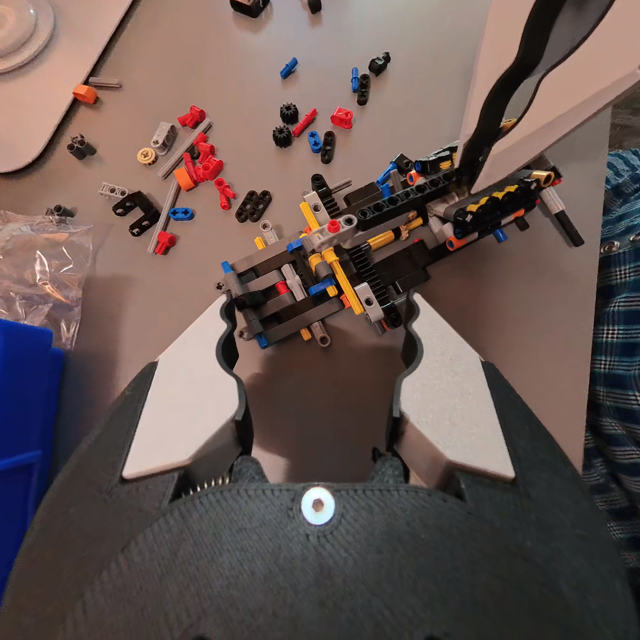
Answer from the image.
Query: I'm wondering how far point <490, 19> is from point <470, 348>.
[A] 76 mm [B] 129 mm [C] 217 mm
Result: B
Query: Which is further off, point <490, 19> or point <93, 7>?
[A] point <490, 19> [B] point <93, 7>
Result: B
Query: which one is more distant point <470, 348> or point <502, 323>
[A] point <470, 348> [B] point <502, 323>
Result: B
